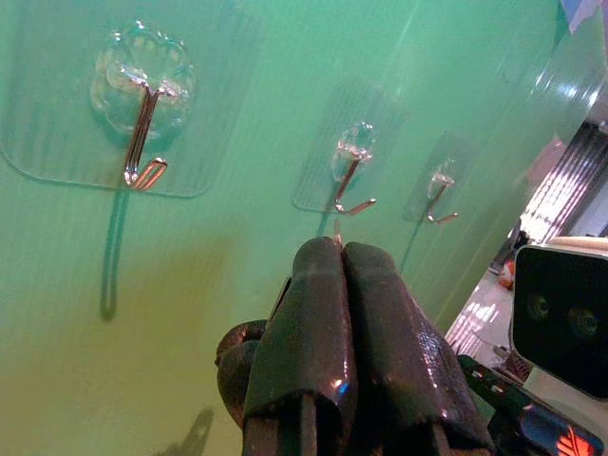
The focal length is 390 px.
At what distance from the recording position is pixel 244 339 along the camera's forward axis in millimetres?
105

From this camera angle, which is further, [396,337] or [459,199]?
[459,199]

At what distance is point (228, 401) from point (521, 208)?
430 millimetres

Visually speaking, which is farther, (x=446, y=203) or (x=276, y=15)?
(x=446, y=203)

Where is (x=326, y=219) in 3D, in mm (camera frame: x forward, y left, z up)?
(175, -8, 4)

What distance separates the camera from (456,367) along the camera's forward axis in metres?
0.062

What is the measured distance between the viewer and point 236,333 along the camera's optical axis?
11.8 centimetres

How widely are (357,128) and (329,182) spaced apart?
25 mm

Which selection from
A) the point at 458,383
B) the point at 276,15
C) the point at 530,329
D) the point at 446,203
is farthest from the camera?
the point at 446,203

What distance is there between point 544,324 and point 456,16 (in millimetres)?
127

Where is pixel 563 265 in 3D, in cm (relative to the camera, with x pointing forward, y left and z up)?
(12.5, -8.3, -1.2)

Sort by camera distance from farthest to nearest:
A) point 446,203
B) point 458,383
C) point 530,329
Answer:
point 446,203 → point 530,329 → point 458,383

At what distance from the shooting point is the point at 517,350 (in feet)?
0.455

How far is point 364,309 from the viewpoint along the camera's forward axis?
6.7 cm

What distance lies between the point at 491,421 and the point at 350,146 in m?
0.108

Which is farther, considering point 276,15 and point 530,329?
point 530,329

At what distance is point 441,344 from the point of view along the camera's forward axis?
0.063 m

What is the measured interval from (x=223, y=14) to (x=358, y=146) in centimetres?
8.1

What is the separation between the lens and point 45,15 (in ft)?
0.221

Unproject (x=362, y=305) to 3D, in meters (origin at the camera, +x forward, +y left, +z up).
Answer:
(0.068, -0.009, -0.013)

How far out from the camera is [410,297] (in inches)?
2.82

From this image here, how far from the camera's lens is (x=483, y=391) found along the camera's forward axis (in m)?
0.122

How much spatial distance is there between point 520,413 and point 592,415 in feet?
0.094
